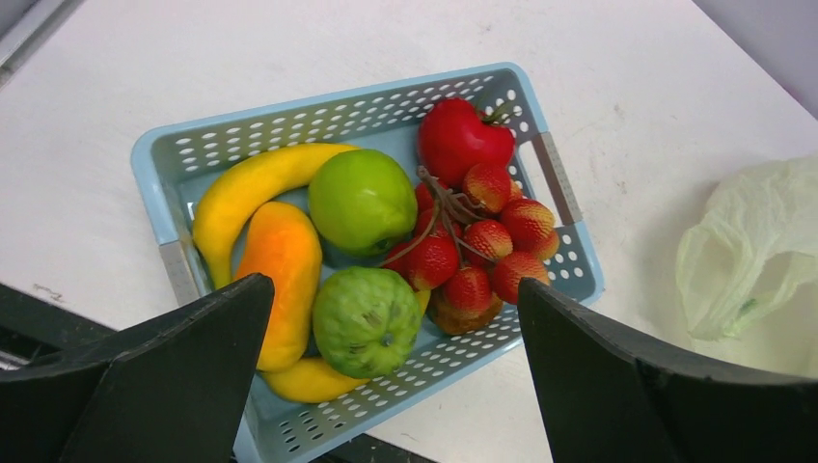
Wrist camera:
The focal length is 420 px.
Relative to the gripper's fingertips, which is closer, the orange mango-like fruit at [283, 265] or the red apple at [458, 139]?
The orange mango-like fruit
Across the image, toward the blue lattice basket at [563, 198], which way does the orange mango-like fruit at [283, 265] need to go? Left or right?
Right
